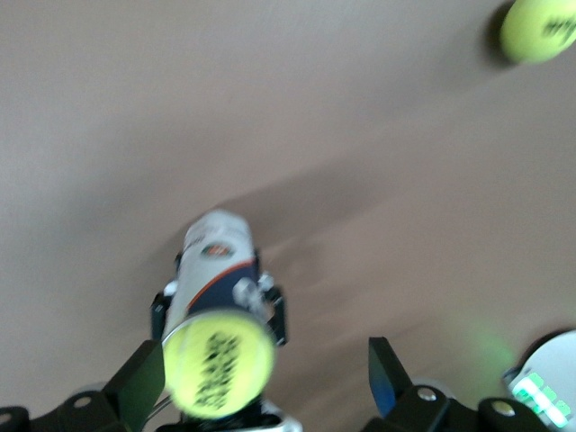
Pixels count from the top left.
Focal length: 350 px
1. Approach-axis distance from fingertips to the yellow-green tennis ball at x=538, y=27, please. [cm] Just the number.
18.2
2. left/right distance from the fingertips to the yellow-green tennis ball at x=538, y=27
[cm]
right: 24.4
